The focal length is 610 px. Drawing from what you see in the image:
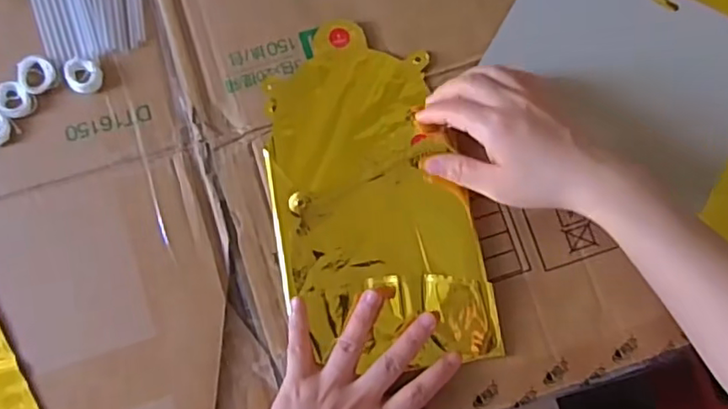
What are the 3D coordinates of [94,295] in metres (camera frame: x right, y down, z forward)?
(-0.191, 0.066, 0.433)

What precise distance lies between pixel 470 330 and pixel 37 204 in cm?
32.4

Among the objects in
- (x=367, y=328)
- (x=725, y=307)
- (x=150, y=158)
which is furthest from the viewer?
(x=150, y=158)

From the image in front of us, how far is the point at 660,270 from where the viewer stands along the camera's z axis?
36.6 cm

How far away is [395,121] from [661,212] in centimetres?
19.1

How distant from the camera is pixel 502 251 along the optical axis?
43.4cm

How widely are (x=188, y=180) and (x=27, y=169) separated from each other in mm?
119

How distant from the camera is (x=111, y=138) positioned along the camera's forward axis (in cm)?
45.9

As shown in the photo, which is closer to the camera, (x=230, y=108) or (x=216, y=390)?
(x=216, y=390)

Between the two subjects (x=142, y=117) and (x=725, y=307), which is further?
(x=142, y=117)

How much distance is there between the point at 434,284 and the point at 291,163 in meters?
0.135

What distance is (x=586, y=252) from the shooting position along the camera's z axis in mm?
434

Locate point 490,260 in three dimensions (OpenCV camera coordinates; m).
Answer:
(0.091, 0.041, 0.430)

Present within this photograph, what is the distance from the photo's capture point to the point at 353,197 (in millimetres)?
440

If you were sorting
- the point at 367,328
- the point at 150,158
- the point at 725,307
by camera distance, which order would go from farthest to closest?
the point at 150,158
the point at 367,328
the point at 725,307

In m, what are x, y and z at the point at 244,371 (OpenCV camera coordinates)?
(-0.084, 0.118, 0.422)

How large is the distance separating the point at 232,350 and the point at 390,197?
0.513ft

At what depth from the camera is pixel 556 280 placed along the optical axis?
43.1cm

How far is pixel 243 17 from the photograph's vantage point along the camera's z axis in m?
0.484

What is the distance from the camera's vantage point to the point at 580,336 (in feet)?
1.389

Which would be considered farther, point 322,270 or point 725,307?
point 322,270

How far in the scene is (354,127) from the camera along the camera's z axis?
45.1 centimetres

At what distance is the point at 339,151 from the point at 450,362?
0.170 m
